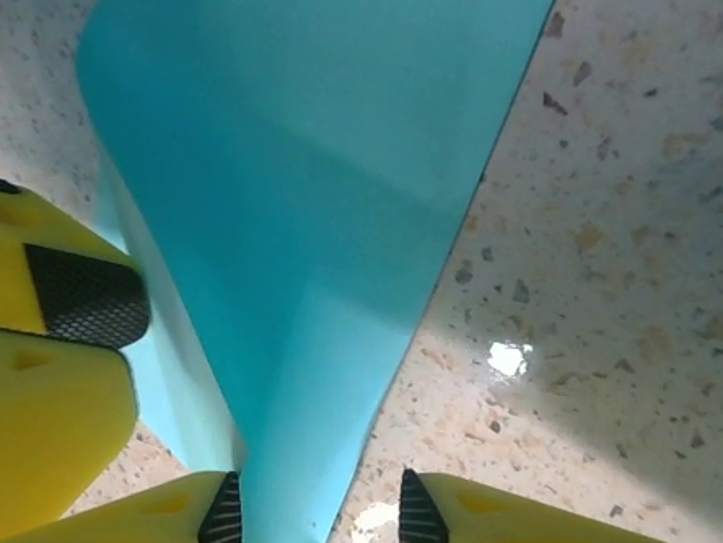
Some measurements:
[request] Compute the depth of pixel [20, 116] in camera coordinates.
[reply] around 174mm
[request] how far between pixel [455, 406] and pixel [209, 320]
[reply] around 65mm
[request] please estimate depth for pixel [209, 320]
[reply] around 151mm
[request] how far is it pixel [261, 149] to pixel [539, 357]
[reply] around 64mm
[request] Pixel [131, 183] closer than 300mm to the lens?
[reply] yes
